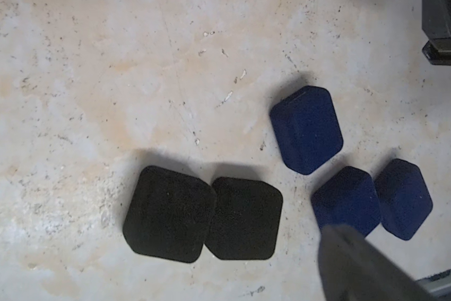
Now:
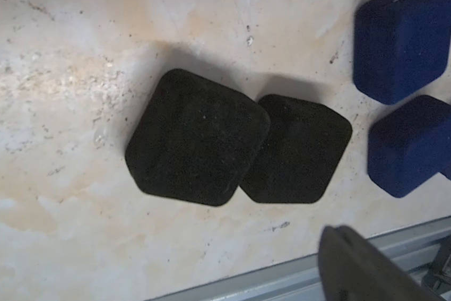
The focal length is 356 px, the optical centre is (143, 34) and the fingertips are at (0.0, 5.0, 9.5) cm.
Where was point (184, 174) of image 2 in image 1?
[161, 237]
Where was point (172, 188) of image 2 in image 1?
[155, 249]
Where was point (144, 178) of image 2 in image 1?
[135, 242]
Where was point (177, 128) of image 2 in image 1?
[150, 203]
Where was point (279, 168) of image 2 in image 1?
[231, 229]
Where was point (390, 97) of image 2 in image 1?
[305, 168]
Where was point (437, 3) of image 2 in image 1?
[315, 100]
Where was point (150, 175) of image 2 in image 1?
[138, 239]
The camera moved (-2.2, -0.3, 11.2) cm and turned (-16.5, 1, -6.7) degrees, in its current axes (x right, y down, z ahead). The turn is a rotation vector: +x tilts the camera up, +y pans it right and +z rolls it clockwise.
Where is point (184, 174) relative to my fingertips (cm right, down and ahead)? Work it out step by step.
In image 1: (161, 237)
Lens distortion: small, but non-square pixels can throw off triangulation
Depth ≈ 16.2 cm
Right of the camera ≈ 1.8 cm
Down from the camera ≈ 6.0 cm
Offset = (right, down, depth) − fingertips = (1.8, 6.0, 16.2) − (0.0, 5.0, 9.5) = (1.8, 1.0, 6.7) cm
Between the fingers? no
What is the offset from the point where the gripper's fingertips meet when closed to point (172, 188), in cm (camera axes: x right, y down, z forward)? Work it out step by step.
In image 1: (155, 249)
Lens distortion: small, but non-square pixels can throw off triangulation
Depth ≈ 16.2 cm
Right of the camera ≈ 1.3 cm
Down from the camera ≈ 6.6 cm
Offset = (right, down, depth) − fingertips = (1.3, 6.6, 16.2) − (0.0, 5.0, 9.5) = (1.3, 1.6, 6.7) cm
Between the fingers? no
